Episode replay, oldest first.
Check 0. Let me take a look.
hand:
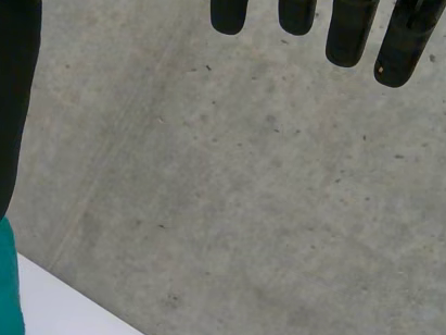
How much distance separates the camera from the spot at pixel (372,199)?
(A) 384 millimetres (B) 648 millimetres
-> (B) 648 millimetres
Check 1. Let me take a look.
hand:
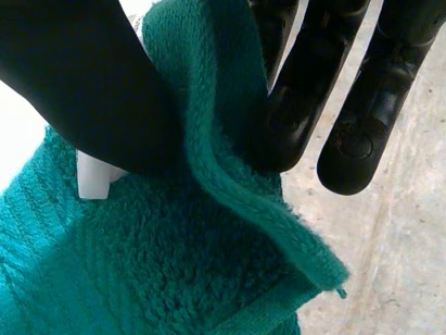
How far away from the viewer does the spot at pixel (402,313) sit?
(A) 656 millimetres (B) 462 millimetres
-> (A) 656 millimetres
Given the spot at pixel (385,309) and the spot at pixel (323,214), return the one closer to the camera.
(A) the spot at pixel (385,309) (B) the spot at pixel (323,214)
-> (A) the spot at pixel (385,309)
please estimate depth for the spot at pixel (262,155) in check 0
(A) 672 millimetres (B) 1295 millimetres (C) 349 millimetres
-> (A) 672 millimetres
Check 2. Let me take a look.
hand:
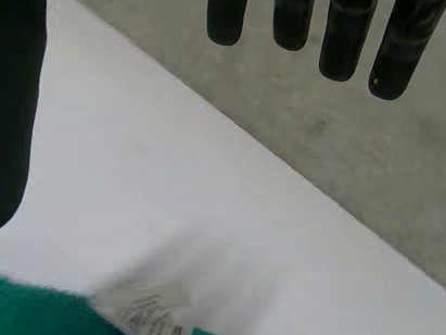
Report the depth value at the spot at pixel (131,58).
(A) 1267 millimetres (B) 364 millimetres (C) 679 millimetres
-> (C) 679 millimetres
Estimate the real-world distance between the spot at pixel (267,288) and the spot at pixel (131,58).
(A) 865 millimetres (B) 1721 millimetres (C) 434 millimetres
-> (C) 434 millimetres
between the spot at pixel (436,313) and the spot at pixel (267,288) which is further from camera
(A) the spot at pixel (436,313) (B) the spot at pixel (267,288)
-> (A) the spot at pixel (436,313)
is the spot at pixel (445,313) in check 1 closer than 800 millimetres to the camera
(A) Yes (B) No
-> (A) Yes
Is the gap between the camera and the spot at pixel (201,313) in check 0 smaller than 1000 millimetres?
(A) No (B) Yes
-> (B) Yes
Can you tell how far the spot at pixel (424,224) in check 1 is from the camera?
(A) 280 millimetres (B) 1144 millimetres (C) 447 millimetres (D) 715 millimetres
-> (D) 715 millimetres
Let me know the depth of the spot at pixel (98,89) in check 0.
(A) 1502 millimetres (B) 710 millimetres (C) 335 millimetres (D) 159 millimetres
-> (B) 710 millimetres
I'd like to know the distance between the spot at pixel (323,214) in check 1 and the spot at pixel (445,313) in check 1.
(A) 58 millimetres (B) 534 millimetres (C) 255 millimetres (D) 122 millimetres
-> (C) 255 millimetres
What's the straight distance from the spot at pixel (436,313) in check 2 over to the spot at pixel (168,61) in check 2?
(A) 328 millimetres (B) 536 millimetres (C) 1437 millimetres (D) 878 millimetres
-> (B) 536 millimetres
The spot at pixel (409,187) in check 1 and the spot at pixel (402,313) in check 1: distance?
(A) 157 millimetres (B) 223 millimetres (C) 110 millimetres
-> (B) 223 millimetres
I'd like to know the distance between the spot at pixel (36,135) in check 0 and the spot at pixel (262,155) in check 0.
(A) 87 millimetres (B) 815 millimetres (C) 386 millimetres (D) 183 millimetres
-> (C) 386 millimetres
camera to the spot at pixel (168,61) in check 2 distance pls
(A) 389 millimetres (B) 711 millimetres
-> (B) 711 millimetres
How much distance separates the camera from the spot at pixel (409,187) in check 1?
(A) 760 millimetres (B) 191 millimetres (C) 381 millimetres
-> (A) 760 millimetres
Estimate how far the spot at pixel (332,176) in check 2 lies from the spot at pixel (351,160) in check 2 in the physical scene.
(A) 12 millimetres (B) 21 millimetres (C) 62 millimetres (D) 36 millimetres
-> (D) 36 millimetres
